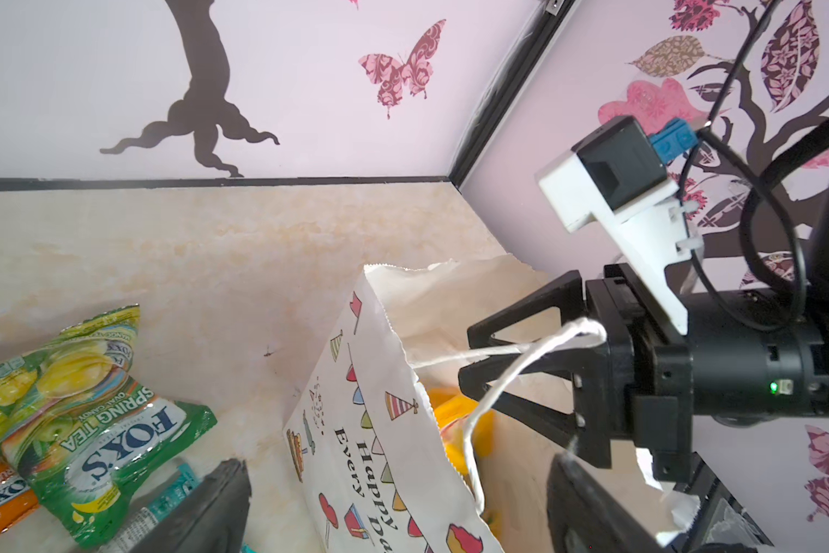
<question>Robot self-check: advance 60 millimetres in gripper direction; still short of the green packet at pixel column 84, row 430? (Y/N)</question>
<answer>Y</answer>
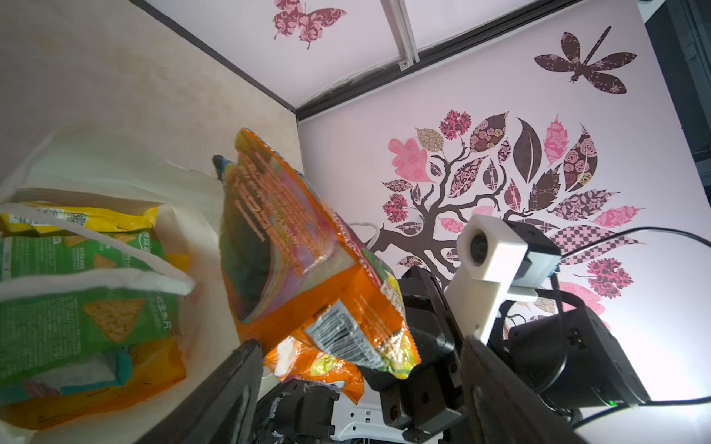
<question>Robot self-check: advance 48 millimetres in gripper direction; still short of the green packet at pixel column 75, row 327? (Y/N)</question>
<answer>Y</answer>
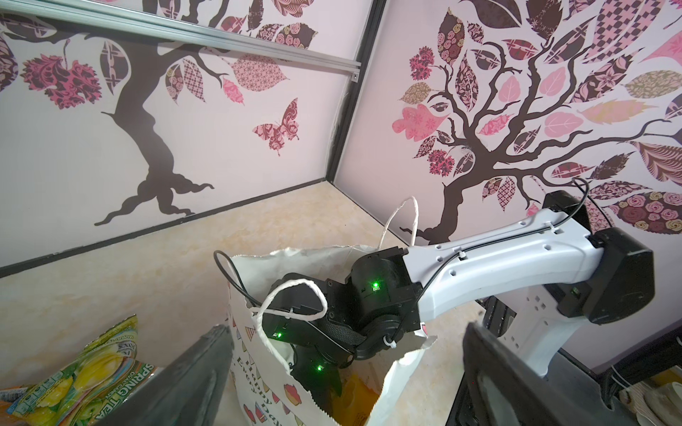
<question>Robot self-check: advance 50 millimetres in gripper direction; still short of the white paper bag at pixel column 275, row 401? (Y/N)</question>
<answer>Y</answer>
